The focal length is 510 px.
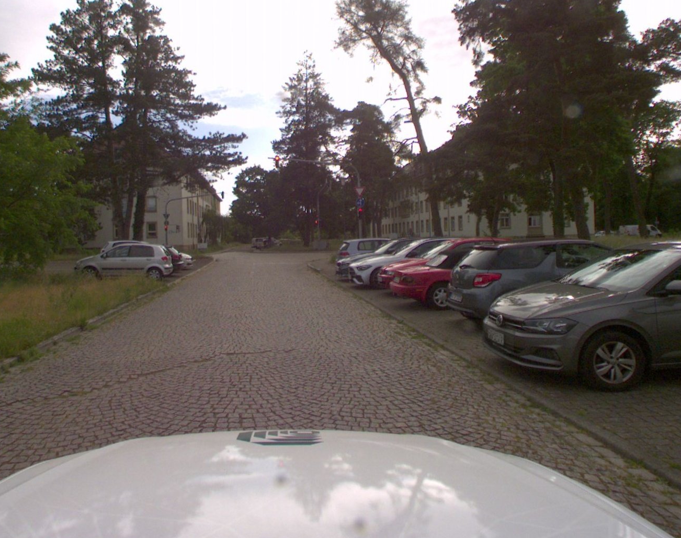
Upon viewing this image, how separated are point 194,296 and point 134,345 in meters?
6.21

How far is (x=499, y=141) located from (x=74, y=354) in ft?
62.6

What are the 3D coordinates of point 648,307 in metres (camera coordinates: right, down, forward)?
(3.02, 0.36, 5.60)

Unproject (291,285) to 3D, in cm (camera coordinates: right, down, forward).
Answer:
(-167, 52, 1617)

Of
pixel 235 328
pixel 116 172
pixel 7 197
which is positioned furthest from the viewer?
pixel 116 172

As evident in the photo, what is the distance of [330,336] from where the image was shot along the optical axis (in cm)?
800

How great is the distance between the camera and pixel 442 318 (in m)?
9.97

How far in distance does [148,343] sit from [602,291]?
5.89 metres

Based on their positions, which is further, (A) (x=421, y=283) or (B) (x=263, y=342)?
(A) (x=421, y=283)

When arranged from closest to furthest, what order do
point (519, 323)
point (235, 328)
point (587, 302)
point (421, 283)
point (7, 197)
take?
point (587, 302), point (519, 323), point (235, 328), point (421, 283), point (7, 197)

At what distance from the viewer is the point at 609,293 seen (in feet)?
18.5

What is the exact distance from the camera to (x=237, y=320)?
9401 mm

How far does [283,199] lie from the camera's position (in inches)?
2533

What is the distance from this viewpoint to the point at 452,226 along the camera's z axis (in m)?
81.2

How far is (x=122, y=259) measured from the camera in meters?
18.6

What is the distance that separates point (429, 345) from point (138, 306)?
25.4 feet

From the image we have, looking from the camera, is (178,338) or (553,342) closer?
(553,342)

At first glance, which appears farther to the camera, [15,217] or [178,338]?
[15,217]

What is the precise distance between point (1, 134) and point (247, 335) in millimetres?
15648

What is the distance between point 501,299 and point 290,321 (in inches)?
158

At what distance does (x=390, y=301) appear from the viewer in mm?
12386

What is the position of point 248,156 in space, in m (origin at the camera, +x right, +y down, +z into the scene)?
(-7.29, -8.64, 38.27)

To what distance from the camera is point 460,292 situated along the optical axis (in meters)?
9.07
